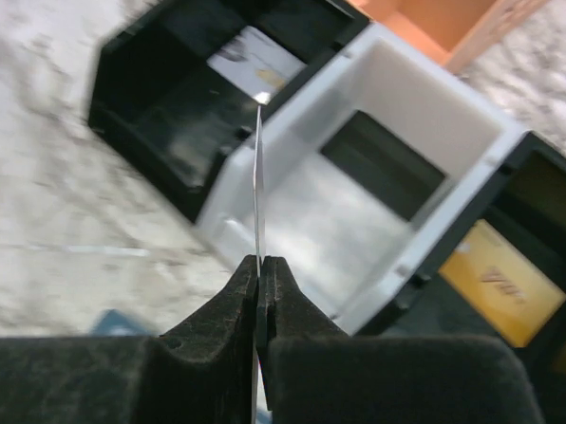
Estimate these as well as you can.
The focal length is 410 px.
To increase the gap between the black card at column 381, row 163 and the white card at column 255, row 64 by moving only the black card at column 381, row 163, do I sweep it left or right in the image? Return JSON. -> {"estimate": "right"}
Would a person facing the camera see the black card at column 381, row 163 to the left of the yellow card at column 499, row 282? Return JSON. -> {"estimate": "no"}
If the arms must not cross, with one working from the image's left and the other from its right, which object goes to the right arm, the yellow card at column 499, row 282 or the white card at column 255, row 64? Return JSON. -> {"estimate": "the yellow card"}
